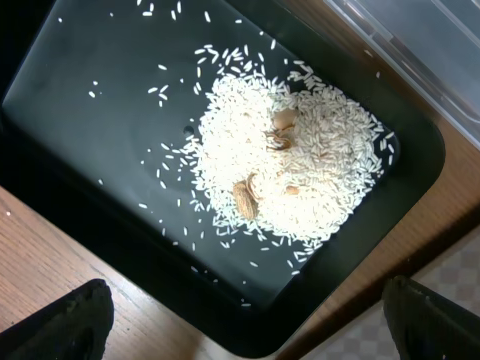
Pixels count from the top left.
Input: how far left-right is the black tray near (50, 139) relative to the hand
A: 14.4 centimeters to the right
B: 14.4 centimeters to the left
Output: B
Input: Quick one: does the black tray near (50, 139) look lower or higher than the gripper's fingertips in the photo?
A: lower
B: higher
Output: B
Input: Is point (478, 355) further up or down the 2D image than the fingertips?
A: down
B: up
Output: A
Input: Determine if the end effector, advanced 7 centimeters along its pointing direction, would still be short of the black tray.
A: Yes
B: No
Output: A
